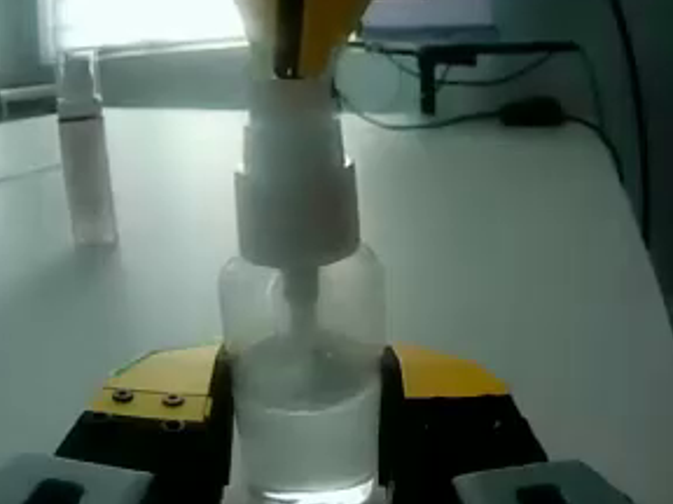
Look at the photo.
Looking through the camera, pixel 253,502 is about 11.1 centimetres away.
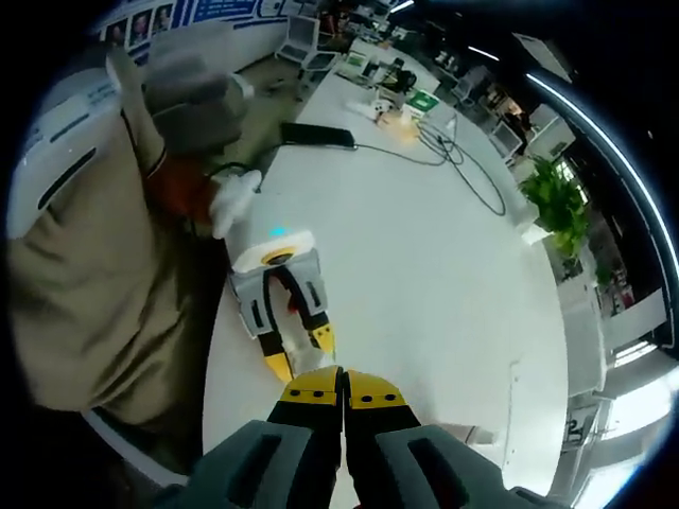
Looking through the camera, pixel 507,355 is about 39.4 centimetres away.
